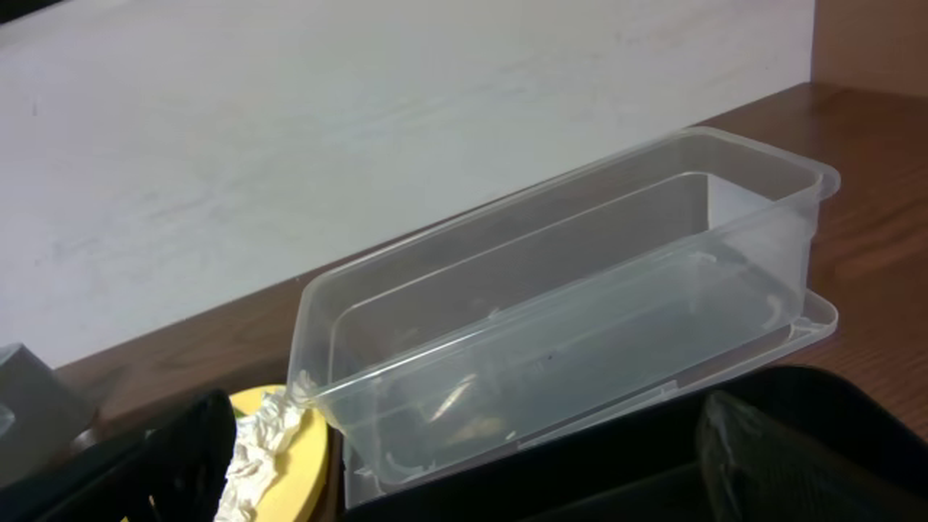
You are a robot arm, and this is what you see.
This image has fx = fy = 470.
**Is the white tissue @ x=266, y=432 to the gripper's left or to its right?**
left

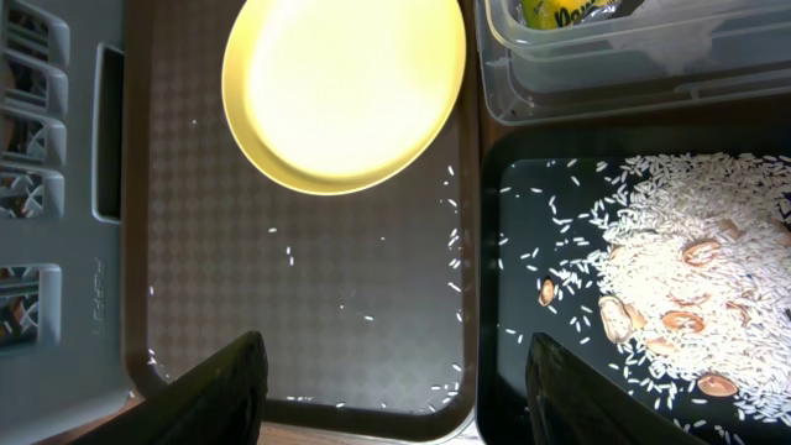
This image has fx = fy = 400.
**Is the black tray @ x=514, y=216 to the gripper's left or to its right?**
right

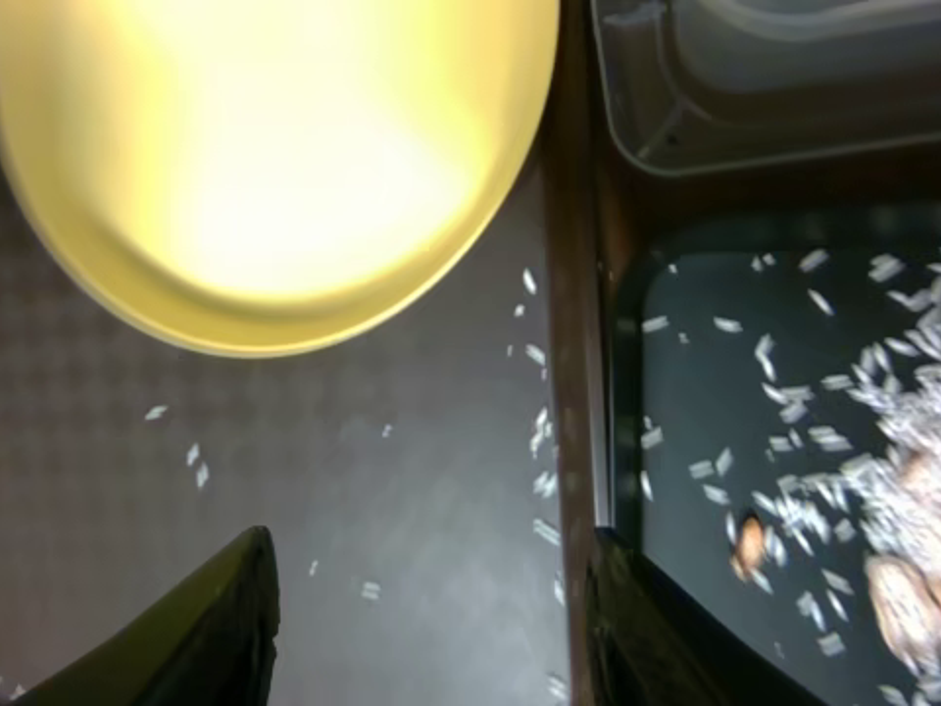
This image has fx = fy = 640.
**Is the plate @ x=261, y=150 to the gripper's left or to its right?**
left

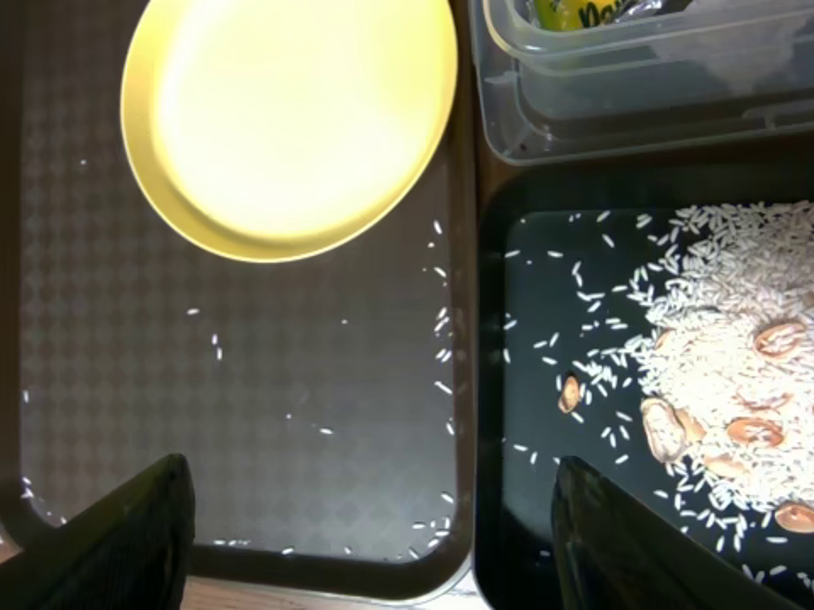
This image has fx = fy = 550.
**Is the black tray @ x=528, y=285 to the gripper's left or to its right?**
right

